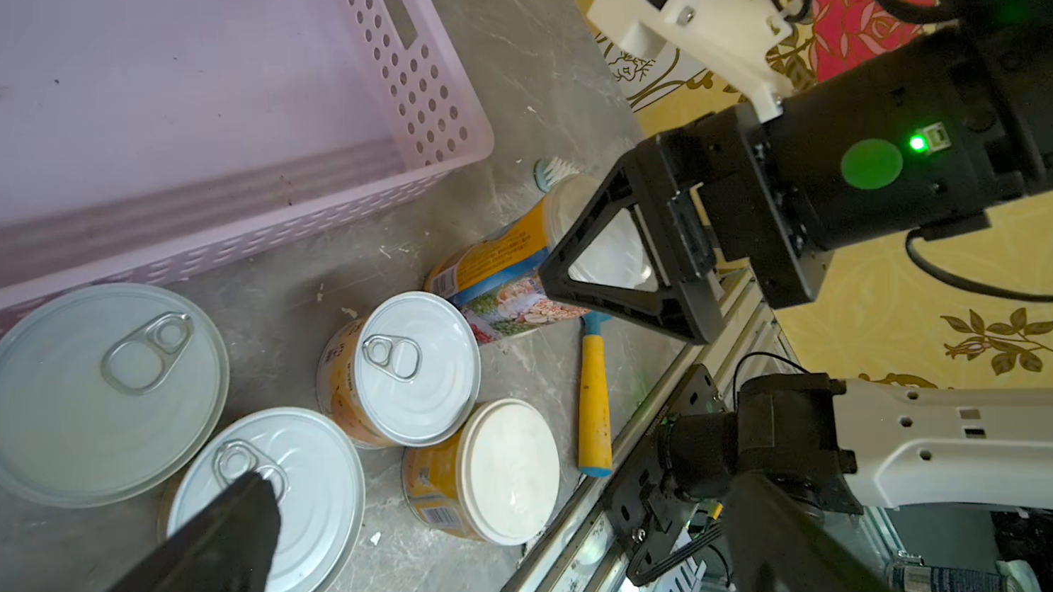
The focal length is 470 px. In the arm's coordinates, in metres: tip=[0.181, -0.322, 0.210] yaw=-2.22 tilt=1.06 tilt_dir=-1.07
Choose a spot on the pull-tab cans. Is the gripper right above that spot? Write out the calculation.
Pull-tab cans: pixel (407, 368)
Spot straight below the gripper: (291, 490)
Error right in the image ≈ 0.051 m
Error up in the image ≈ 0.054 m
Image right, in the arm's axes = (cos(yaw), sin(yaw)) = (cos(-2.22), sin(-2.22)) = (-0.605, -0.797)
Image up, in the arm's axes = (-sin(yaw), cos(yaw)) = (0.797, -0.605)
Move = error right × image right + error up × image up = 0.051 × (-0.605, -0.797) + 0.054 × (0.797, -0.605) = (0.012, -0.073) m
Target = tip + move = (0.181, -0.322) + (0.012, -0.073) = (0.193, -0.395) m
Length of the move = √(0.012² + (-0.073)²) = 0.074 m
Lined up (within 0.02 m)? 0.074 ≥ 0.02, so no
